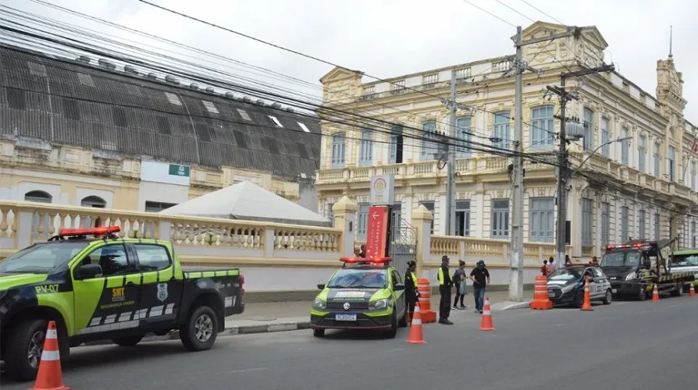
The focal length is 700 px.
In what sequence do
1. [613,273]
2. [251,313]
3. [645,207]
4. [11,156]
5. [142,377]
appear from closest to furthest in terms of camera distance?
[142,377] < [251,313] < [613,273] < [11,156] < [645,207]

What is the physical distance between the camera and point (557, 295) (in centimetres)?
2272

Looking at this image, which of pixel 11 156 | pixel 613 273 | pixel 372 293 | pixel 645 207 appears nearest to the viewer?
pixel 372 293

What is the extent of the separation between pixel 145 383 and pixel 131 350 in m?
3.21

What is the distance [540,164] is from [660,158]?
15.5 metres

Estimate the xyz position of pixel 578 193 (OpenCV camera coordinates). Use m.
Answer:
(11.50, -0.10, 34.97)

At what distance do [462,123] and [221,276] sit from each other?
28924mm

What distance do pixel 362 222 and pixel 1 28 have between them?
29.8m

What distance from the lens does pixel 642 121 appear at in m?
42.8

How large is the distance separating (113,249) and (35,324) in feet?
5.98

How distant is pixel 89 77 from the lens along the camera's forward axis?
42.0 m

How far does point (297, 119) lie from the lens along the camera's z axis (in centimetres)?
5297

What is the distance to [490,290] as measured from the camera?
28828 millimetres

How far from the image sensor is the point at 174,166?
40.2m

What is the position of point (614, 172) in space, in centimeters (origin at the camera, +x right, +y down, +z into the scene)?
(1451, -122, 3825)

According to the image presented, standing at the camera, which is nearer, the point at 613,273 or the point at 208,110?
the point at 613,273

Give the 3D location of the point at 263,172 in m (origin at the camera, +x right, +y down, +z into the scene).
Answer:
(-5.44, -1.42, 44.47)

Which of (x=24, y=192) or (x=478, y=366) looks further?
(x=24, y=192)

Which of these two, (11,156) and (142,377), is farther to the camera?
(11,156)

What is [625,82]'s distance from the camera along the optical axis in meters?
40.3

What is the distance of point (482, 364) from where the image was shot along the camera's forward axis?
1045 cm

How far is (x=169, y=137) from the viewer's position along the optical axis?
42.4 m

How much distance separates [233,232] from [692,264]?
23.6 m
